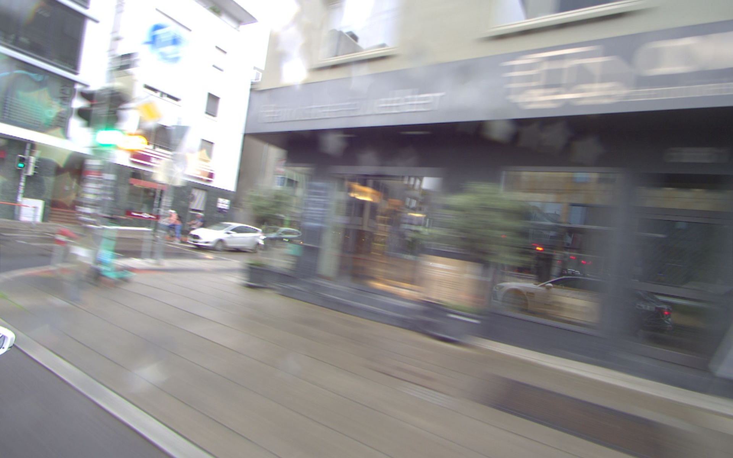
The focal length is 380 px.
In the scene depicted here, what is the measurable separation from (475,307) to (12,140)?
23319mm

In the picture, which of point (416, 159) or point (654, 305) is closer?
point (416, 159)

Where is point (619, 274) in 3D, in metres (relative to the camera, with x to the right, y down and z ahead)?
(3.56, 0.48, 5.34)

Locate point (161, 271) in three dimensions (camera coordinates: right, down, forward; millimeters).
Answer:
(-5417, 827, 9866)

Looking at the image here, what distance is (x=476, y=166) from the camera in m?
6.53

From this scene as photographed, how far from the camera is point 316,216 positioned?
857cm

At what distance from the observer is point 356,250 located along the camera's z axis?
11264 mm

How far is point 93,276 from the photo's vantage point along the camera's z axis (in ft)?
20.9

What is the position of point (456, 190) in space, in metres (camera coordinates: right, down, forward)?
(1.58, -0.85, 6.77)

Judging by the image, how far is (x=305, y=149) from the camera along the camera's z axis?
8908mm

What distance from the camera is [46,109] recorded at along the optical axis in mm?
18606

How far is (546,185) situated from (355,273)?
569 cm

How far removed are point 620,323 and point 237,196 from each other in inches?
1262

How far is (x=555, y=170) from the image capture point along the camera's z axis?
587 cm

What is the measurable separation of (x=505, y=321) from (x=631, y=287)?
179 centimetres

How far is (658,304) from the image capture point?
891cm

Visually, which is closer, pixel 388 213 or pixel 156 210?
pixel 388 213

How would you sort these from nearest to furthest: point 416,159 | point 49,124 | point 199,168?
point 416,159
point 49,124
point 199,168

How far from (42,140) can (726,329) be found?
82.8ft

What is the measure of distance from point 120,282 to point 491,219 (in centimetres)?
685

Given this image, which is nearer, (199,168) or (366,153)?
(366,153)

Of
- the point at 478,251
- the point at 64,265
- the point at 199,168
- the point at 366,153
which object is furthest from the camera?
the point at 199,168

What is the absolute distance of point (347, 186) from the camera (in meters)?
10.4
